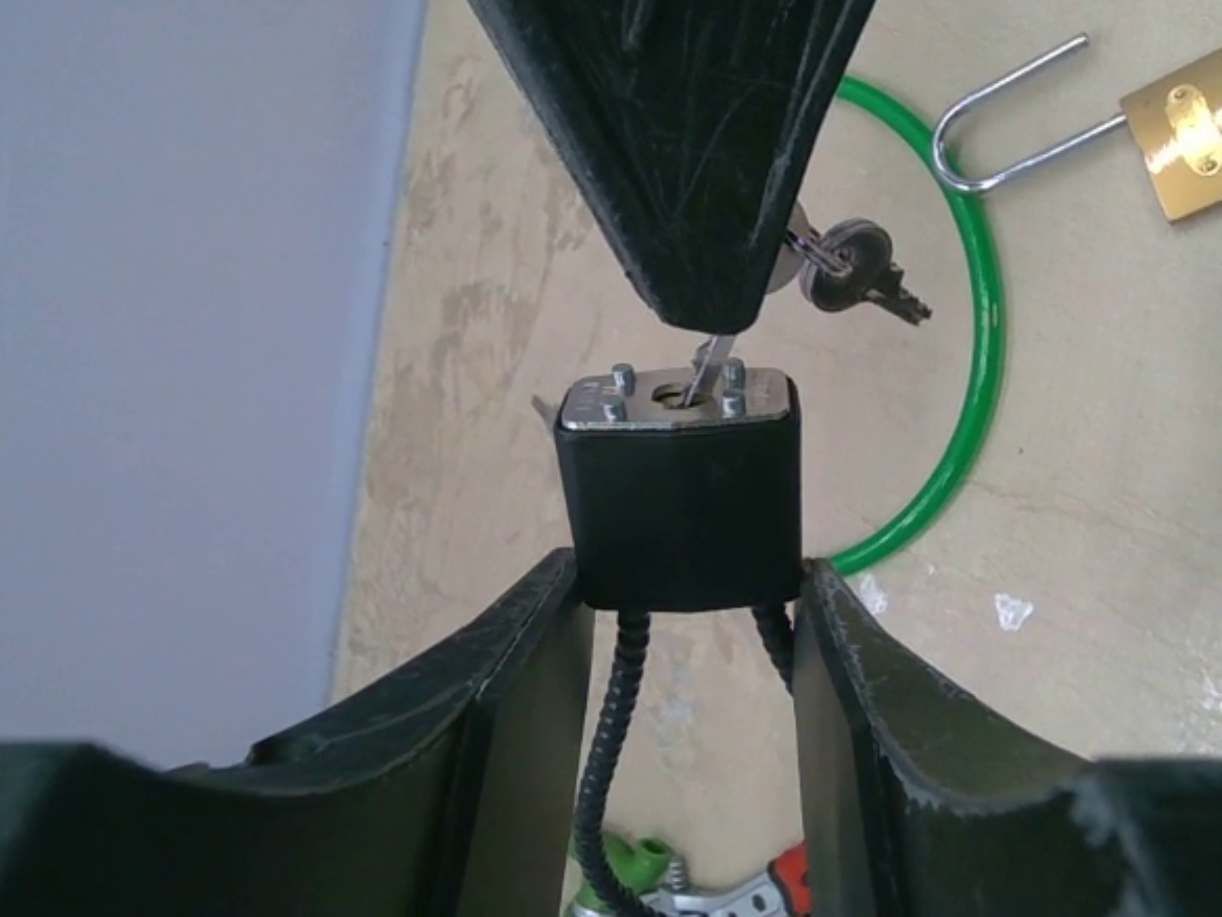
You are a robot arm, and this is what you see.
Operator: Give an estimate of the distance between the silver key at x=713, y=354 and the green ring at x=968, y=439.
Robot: Approximately 300 millimetres.
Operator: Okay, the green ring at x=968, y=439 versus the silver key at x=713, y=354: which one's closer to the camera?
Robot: The silver key is the nearer one.
